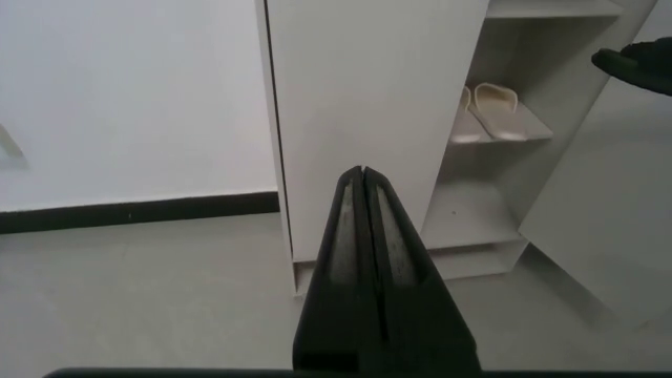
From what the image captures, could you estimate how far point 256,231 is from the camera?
3.026ft

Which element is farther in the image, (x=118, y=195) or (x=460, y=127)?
(x=118, y=195)

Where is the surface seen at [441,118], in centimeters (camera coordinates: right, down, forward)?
(15.0, -10.7, 49.8)

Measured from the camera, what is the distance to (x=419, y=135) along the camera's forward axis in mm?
514

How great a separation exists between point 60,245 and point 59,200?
4.75 inches

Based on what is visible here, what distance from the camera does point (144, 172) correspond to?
0.834m

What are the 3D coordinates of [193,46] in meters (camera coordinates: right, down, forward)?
(-0.274, -0.279, 0.660)

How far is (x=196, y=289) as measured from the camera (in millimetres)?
804

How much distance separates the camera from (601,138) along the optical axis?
55.6 centimetres

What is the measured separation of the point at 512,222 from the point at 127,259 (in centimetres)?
92.7

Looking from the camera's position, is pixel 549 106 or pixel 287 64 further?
pixel 549 106

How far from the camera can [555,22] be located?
63.1 centimetres

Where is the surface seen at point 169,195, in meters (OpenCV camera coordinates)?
(-0.430, 0.009, 0.888)

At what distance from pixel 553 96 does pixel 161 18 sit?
0.743 meters

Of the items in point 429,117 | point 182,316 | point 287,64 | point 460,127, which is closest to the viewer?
point 287,64

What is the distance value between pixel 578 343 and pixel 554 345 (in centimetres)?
5.5

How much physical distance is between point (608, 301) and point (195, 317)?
817mm

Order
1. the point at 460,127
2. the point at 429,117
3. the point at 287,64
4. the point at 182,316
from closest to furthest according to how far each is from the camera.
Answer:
1. the point at 287,64
2. the point at 429,117
3. the point at 460,127
4. the point at 182,316

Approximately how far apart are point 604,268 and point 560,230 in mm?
93

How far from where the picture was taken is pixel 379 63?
42.5 centimetres

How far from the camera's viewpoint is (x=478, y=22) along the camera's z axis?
1.339 ft

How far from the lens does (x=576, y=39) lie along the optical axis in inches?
23.39
